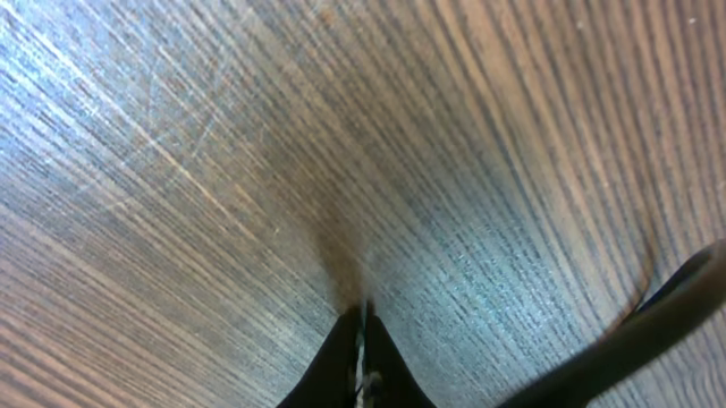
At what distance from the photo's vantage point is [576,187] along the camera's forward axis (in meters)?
0.08

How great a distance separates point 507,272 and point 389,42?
2.46 inches

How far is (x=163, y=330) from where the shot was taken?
0.10 m

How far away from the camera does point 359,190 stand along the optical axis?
8.1 cm

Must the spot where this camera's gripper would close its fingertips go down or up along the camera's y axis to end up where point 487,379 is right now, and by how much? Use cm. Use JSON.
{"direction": "down", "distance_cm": 2.0}

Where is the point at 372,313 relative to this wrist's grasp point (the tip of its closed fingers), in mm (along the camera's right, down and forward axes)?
(3, -5, 2)

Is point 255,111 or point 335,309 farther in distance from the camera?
point 335,309

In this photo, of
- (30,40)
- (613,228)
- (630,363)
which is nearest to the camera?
(30,40)

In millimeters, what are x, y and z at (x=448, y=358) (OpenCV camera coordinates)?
(25, 45, 107)

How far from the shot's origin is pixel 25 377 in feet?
0.33

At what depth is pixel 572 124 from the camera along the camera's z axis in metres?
0.08

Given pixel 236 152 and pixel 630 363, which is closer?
pixel 236 152

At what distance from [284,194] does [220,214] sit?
0.050 feet

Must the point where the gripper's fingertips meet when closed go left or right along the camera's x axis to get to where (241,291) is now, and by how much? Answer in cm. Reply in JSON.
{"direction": "left", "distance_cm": 3.0}

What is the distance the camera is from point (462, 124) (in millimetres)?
76

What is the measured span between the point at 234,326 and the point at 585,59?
102 millimetres

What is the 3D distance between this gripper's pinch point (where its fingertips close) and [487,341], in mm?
38

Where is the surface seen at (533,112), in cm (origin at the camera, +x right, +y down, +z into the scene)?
(3.5, -1.9, 7.6)

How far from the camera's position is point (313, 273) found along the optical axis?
91 mm

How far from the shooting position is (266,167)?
78mm

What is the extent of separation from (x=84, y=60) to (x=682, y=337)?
0.542 ft

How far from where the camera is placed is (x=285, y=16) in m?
0.07

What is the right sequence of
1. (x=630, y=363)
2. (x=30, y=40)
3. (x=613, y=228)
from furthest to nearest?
(x=630, y=363) → (x=613, y=228) → (x=30, y=40)

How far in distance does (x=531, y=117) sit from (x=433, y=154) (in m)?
0.02

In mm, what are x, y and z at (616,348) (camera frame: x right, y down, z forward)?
(75, 43, 109)

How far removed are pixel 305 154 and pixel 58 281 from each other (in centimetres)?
6.8
